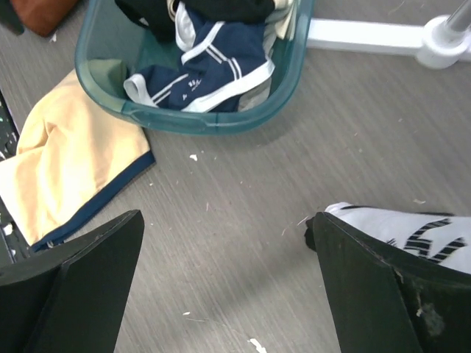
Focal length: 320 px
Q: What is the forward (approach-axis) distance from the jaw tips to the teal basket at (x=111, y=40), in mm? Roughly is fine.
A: 305 millimeters
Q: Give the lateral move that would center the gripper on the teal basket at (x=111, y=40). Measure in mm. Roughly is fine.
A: 146 millimeters to the left
